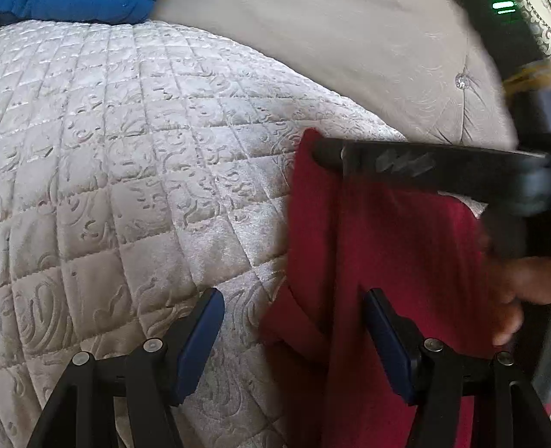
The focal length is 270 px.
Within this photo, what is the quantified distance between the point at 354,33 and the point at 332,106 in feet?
0.429

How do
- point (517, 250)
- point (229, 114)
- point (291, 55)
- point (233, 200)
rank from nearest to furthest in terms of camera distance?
point (517, 250)
point (233, 200)
point (229, 114)
point (291, 55)

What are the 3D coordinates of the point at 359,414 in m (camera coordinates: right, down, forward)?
(0.036, 0.086, 0.092)

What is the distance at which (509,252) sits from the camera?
87mm

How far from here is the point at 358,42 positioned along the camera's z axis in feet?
0.947

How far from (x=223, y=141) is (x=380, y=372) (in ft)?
0.558

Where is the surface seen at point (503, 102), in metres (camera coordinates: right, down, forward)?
(0.348, -0.190, 0.263)

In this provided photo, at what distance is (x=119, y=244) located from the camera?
0.112 m

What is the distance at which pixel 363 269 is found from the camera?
0.432 feet

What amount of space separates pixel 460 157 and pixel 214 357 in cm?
12.3

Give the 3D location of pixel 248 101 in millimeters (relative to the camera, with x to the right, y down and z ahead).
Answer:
(-26, -109, 218)

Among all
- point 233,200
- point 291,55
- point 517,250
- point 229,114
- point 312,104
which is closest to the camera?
point 517,250

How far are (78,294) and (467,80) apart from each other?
47.1 cm

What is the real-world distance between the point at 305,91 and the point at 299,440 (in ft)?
1.045

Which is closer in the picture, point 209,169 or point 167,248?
point 167,248

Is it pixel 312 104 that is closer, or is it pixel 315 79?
pixel 312 104

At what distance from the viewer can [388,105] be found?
333 millimetres

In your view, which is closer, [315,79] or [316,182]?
[316,182]

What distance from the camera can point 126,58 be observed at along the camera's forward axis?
0.612 ft

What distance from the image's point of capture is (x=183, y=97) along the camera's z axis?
185 mm

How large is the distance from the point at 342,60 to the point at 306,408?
15.27 inches

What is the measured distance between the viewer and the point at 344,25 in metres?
0.278

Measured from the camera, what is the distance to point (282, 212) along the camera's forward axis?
16.6cm
